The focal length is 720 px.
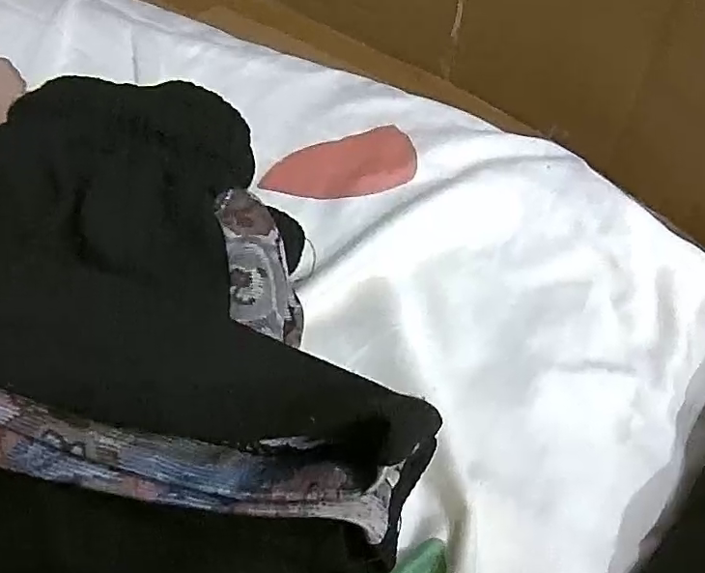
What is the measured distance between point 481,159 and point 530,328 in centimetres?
10.2

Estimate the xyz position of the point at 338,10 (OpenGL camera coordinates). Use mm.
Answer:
(-6, 198, -486)

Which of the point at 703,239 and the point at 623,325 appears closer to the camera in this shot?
the point at 623,325

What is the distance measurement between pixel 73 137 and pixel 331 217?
121 millimetres

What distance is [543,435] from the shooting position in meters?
0.266

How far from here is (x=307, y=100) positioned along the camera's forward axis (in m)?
0.390

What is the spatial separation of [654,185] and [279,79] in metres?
0.223

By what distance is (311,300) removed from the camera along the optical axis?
0.293 metres

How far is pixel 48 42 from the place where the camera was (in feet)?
1.343

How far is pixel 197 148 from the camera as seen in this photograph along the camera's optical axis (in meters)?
0.257

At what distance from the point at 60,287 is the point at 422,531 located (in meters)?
0.138

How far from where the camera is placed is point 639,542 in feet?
0.807

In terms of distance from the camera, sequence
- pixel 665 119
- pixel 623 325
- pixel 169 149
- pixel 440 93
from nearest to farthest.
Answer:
pixel 169 149 < pixel 623 325 < pixel 665 119 < pixel 440 93

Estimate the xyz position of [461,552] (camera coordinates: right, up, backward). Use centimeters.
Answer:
(3.6, -8.4, -22.0)

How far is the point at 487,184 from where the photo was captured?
13.43 inches

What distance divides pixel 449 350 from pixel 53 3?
0.362 m

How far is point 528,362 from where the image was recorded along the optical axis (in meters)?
0.287

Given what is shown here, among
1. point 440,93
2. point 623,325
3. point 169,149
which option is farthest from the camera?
point 440,93

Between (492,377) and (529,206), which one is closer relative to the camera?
(492,377)

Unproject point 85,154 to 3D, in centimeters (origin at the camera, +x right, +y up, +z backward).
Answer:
(-9.8, 5.2, -25.4)

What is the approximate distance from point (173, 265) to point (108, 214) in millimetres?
31

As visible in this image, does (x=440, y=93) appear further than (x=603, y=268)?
Yes

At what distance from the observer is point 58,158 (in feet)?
0.832
